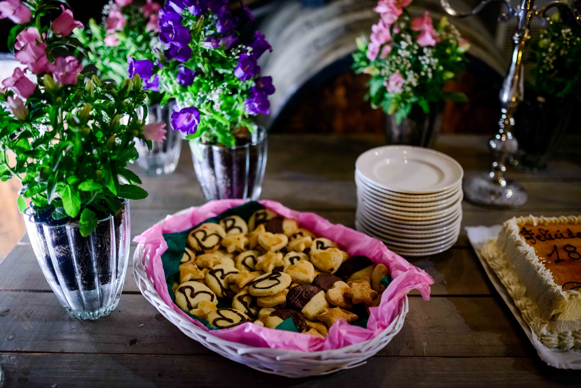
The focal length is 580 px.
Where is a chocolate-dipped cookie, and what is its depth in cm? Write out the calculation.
Location: (307, 300)
Opposite edges: (287, 294), (328, 306)
Size in the image = √((328 − 287)² + (306 − 294)²) = 43 px
Real size ≈ 5.9 cm
Depth = focal length × real size / size in the image = 580 × 5.9 / 43 = 79.6 cm
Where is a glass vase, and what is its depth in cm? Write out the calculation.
Location: (83, 261)
Opposite edges: (30, 208), (117, 304)
Size in the image = √((117 − 30)² + (304 − 208)²) = 130 px
Real size ≈ 17.5 cm
Depth = focal length × real size / size in the image = 580 × 17.5 / 130 = 78.1 cm
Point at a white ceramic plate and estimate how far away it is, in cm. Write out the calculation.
Location: (410, 170)
Opposite edges: (355, 162), (463, 174)
Size in the image = √((463 − 355)² + (174 − 162)²) = 109 px
Real size ≈ 19.2 cm
Depth = focal length × real size / size in the image = 580 × 19.2 / 109 = 102.2 cm
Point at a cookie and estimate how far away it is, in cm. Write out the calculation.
Location: (193, 295)
Opposite edges: (175, 296), (215, 293)
Size in the image = √((215 − 175)² + (296 − 293)²) = 40 px
Real size ≈ 5.6 cm
Depth = focal length × real size / size in the image = 580 × 5.6 / 40 = 81.2 cm
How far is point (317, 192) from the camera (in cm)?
119.0
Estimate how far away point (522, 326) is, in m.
0.826
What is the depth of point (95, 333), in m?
0.817
